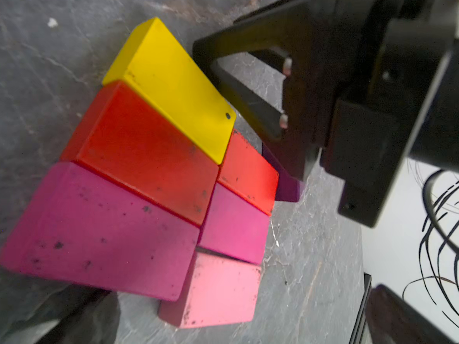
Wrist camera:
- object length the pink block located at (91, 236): 2.3in
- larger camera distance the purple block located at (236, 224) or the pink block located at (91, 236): the purple block
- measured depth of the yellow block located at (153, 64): 3.9in
